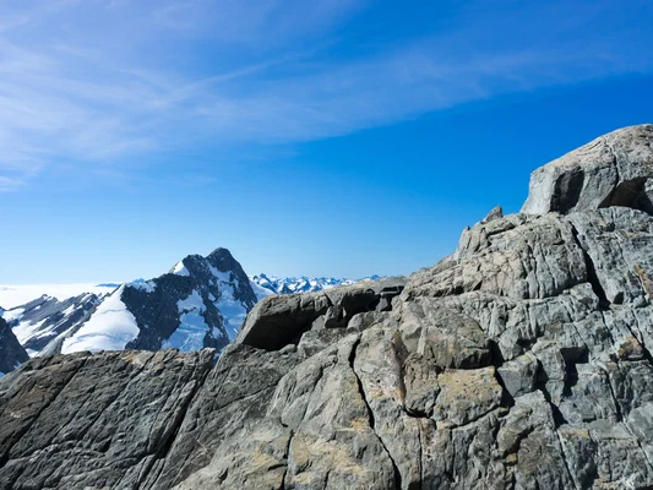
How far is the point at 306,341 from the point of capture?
26.8 metres

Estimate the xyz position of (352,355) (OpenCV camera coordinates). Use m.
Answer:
(1.33, 5.70, 22.44)

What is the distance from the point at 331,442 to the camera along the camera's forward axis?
1810 cm

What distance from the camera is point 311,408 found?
2047cm

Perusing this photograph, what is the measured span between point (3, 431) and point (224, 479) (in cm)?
1369

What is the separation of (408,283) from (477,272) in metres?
4.91

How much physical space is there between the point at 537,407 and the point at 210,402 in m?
16.3

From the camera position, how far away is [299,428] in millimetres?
19900

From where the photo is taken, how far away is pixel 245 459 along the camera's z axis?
18.5 m

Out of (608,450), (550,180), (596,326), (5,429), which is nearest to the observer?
(608,450)

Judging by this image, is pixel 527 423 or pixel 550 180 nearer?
pixel 527 423

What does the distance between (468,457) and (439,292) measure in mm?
9664

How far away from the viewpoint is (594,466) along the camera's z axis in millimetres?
15944

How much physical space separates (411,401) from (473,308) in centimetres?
620

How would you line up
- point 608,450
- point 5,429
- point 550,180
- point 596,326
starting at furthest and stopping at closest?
point 550,180, point 5,429, point 596,326, point 608,450

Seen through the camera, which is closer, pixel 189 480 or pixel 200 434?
pixel 189 480

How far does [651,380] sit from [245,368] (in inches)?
771

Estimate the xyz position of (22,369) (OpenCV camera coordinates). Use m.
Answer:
(-18.20, 7.47, 26.39)

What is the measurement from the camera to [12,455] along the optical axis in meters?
22.2

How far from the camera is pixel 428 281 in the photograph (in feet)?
85.5

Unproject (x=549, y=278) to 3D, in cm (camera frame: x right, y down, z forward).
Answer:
(1118, 170, 2179)

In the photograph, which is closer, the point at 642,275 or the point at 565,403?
the point at 565,403

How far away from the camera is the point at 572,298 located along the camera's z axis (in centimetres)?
2077
